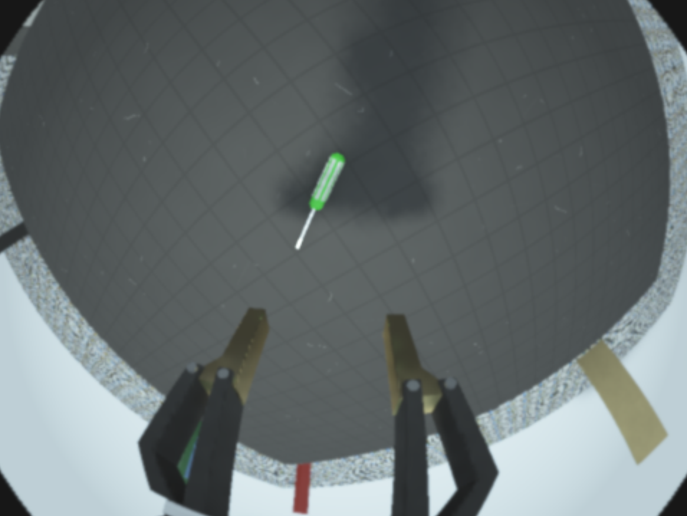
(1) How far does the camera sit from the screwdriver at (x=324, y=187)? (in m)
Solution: ~0.200 metres
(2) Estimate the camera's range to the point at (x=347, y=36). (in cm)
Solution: ~15.0 centimetres
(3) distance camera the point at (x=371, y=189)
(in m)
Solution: ~0.212 metres
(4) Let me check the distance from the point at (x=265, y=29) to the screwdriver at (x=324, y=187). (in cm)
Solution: ~15.8 centimetres
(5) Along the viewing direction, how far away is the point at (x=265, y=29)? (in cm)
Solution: ~14.3 centimetres
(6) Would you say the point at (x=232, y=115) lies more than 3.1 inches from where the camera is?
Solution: Yes
